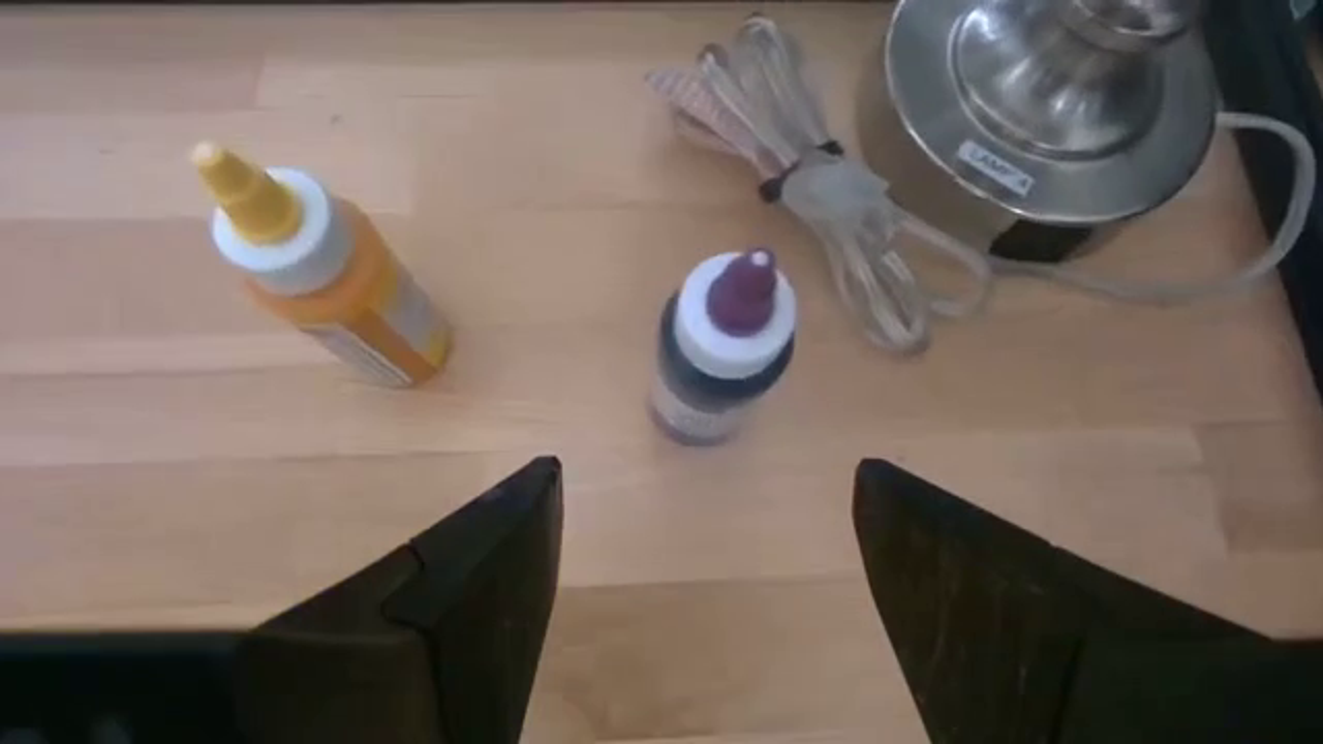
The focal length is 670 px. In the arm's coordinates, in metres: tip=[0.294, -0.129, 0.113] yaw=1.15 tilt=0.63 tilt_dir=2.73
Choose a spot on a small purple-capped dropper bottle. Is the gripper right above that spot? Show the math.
Small purple-capped dropper bottle: pixel (722, 350)
Spot straight below the gripper: (698, 523)
Gap right in the image ≈ 0.002 m
Gap up in the image ≈ 0.034 m
Image right, in the arm's axes = (cos(yaw), sin(yaw)) = (cos(1.15), sin(1.15)) = (0.408, 0.913)
Image up, in the arm's axes = (-sin(yaw), cos(yaw)) = (-0.913, 0.408)
Move = gap right × image right + gap up × image up = 0.002 × (0.408, 0.913) + 0.034 × (-0.913, 0.408) = (-0.030, 0.016) m
New position = tip + move = (0.294, -0.129) + (-0.030, 0.016) = (0.264, -0.113) m
Distance to move = √((-0.030)² + 0.016²) = 0.034 m
Lined up (within 0.02 m)? 0.034 ≥ 0.02, so no
